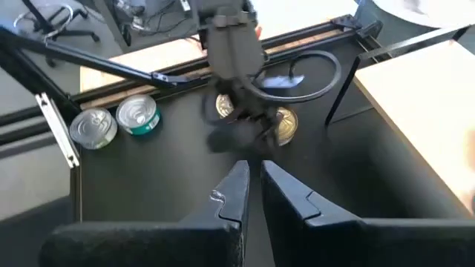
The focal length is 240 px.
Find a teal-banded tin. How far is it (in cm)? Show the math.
Position in the image: (137, 114)
Edges: (119, 124), (156, 106)
Size in pixels = √((156 - 119)² + (124 - 106)²) = 41 px
True size ≈ 8.3 cm
Distance = focal length × true size / size in pixels = 240 × 8.3 / 41 = 48.6 cm
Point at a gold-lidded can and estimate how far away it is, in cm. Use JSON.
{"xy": [291, 118], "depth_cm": 45.5}
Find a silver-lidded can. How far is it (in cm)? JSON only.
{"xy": [93, 128], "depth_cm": 49.9}
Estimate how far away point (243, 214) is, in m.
0.064
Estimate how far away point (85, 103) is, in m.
0.566
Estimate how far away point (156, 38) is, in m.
1.775
